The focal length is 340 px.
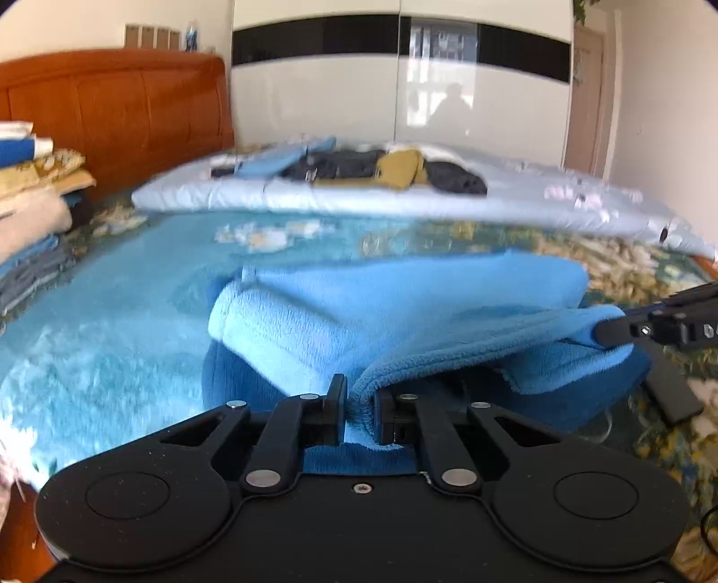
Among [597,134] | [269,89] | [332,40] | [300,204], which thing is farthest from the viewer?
[597,134]

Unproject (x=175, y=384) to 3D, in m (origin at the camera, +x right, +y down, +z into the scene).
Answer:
(-0.170, 0.076, 0.260)

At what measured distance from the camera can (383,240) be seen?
551 millimetres

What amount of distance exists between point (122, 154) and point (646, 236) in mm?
1727

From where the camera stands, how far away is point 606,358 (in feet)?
0.613

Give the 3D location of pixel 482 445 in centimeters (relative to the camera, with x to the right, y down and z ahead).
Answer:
(3.1, 3.9, 7.9)

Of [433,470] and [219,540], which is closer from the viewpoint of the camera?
[219,540]

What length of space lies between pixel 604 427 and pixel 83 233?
1071mm

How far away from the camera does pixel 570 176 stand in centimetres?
123.9

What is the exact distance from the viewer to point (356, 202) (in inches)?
25.62

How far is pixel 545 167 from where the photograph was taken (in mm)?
1373

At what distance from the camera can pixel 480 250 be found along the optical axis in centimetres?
53.2

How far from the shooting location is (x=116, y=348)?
29.1cm

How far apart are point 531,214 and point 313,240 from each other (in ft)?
1.462

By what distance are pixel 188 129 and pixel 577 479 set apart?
1766 millimetres

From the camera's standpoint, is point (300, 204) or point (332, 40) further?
point (332, 40)

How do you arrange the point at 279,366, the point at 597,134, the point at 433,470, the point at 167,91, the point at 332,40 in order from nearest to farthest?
1. the point at 433,470
2. the point at 279,366
3. the point at 167,91
4. the point at 332,40
5. the point at 597,134

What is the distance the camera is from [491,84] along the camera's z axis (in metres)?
1.528

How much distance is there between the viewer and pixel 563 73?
1375 millimetres

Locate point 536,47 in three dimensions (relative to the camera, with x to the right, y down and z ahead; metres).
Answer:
(1.000, -1.466, 1.336)

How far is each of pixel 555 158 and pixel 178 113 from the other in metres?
2.074

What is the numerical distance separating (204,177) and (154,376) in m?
0.666

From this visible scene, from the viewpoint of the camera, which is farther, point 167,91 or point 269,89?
point 269,89
